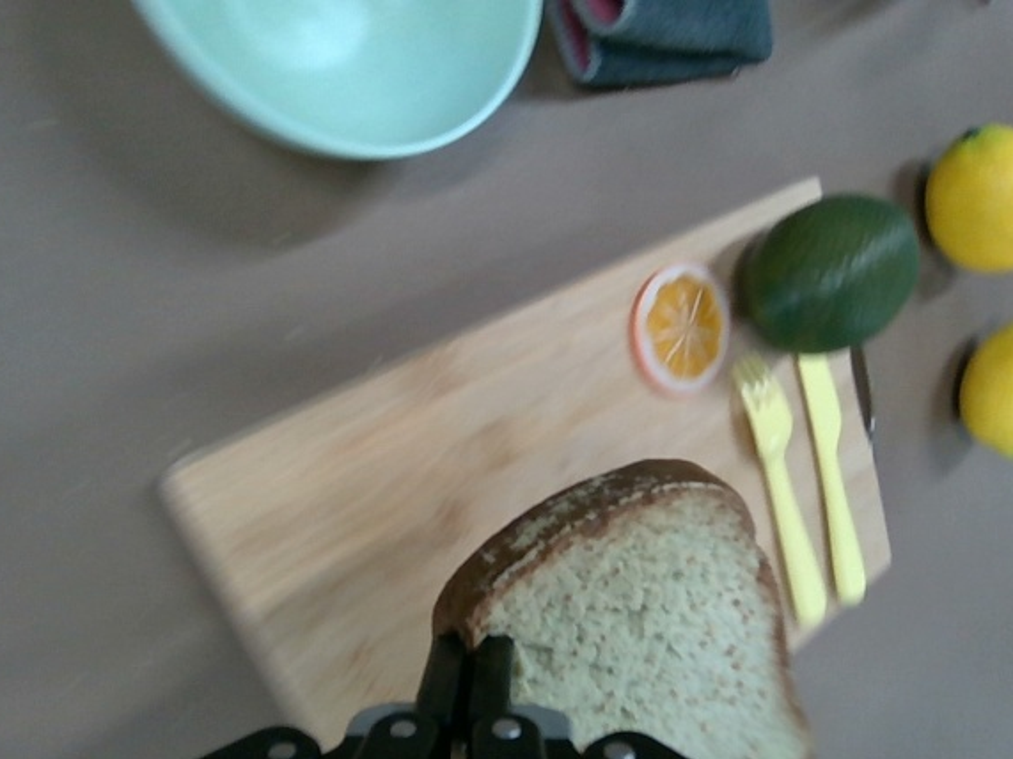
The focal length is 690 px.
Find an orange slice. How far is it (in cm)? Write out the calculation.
Location: (680, 318)
Endpoints: (680, 265), (680, 394)
Size in pixels = 394 - 265 = 129 px
Physical size ≈ 5.8 cm
Depth = focal length · physical size / size in pixels = 690 · 5.8 / 129 = 31.0 cm
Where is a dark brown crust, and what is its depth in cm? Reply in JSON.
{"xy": [584, 506], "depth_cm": 17.6}
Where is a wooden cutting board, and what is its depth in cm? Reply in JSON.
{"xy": [329, 522], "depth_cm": 24.4}
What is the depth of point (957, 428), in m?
0.47
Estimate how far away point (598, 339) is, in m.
0.29
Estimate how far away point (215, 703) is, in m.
0.24
